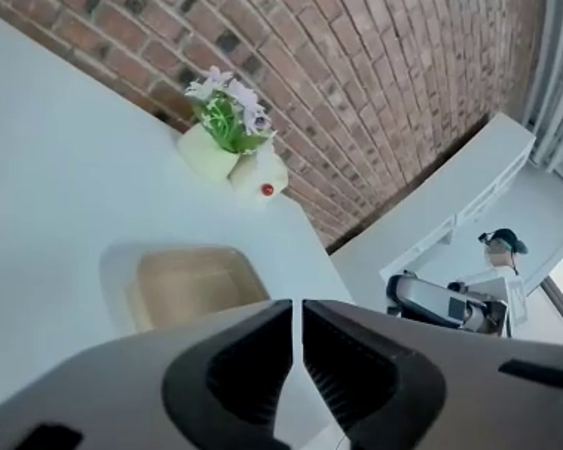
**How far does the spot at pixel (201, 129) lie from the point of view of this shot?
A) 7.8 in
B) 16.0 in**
B

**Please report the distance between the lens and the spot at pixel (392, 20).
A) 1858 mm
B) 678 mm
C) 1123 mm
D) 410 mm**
D

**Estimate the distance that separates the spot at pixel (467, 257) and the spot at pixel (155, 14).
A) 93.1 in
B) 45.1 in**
A

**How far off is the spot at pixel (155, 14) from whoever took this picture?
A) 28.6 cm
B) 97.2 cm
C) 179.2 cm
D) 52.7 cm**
A

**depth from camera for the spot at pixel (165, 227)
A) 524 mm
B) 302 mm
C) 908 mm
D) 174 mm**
B

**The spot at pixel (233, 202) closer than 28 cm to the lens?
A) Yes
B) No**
B

